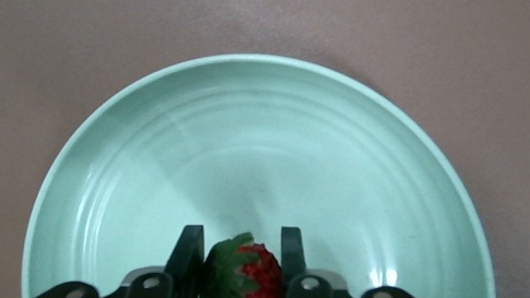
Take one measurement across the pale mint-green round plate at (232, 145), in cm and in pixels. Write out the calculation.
Physical size ~ 18.0 cm
Edge pixels: (51, 167), (475, 213)
Size in pixels = sqrt((475 - 51)**2 + (213 - 167)**2) = 426 px
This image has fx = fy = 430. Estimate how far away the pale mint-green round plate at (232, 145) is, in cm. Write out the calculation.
Depth = focal length * physical size / size in pixels = 430 * 18.0 / 426 = 18.2 cm
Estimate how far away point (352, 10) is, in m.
0.198
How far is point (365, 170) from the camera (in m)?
0.189
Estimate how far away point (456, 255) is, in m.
0.174
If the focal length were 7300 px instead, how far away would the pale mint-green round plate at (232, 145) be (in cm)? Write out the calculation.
Depth = focal length * physical size / size in pixels = 7300 * 18.0 / 426 = 308.5 cm
